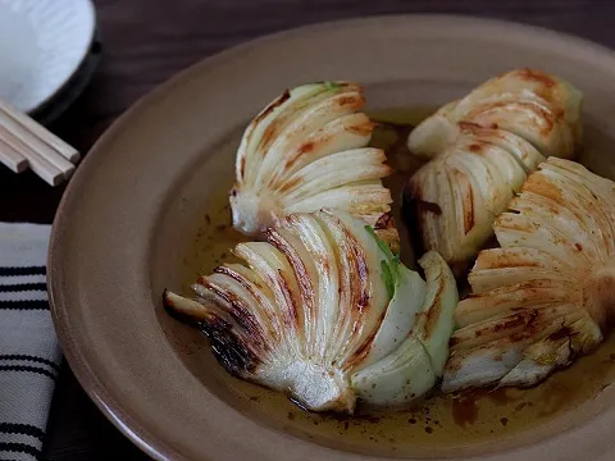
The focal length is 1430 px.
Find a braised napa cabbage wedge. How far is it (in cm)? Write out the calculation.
Location: (326, 313)
Edges: (167, 292), (451, 331)
Size in pixels = sqrt((451 - 167)**2 + (331 - 292)**2) = 287 px
Physical size ~ 12.0 cm
Distance = focal length * physical size / size in pixels = 1430 * 12.0 / 287 = 59.8 cm
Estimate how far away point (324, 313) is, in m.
0.592
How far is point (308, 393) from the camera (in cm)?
59.2
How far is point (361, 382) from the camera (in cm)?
58.3
